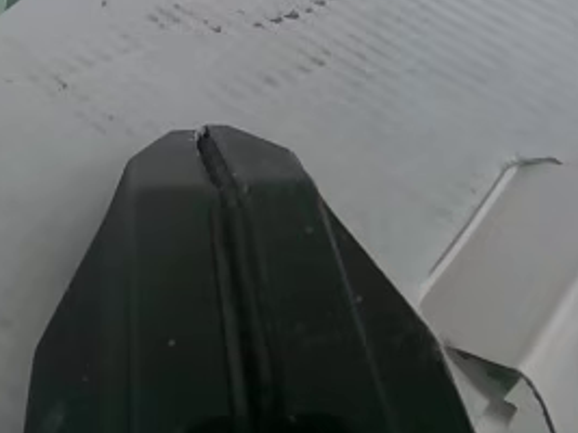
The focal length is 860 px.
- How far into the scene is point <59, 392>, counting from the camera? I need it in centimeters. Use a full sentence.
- Point <59, 392> appears at a camera distance of 6.2 cm.
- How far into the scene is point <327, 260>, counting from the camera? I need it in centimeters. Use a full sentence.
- Point <327, 260> appears at a camera distance of 7.2 cm.
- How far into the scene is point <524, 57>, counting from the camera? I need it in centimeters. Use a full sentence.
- Point <524, 57> appears at a camera distance of 12.1 cm.
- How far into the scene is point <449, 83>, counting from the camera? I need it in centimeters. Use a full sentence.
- Point <449, 83> appears at a camera distance of 11.7 cm.
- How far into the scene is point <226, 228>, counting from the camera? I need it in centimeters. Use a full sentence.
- Point <226, 228> appears at a camera distance of 7.4 cm.
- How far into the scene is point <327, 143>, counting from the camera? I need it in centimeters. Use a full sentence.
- Point <327, 143> appears at a camera distance of 10.9 cm.
